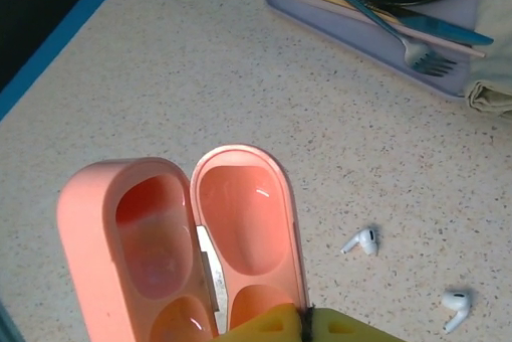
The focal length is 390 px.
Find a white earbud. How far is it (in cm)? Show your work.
Pixel: (458, 301)
Edge pixels: (456, 291), (456, 327)
Size in the image = 327 - 291 = 36 px
Physical size ~ 2.8 cm
Depth = focal length * physical size / size in the image = 390 * 2.8 / 36 = 30.3 cm
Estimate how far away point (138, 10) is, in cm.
57.9
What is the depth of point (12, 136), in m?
0.565
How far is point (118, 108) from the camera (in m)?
0.514
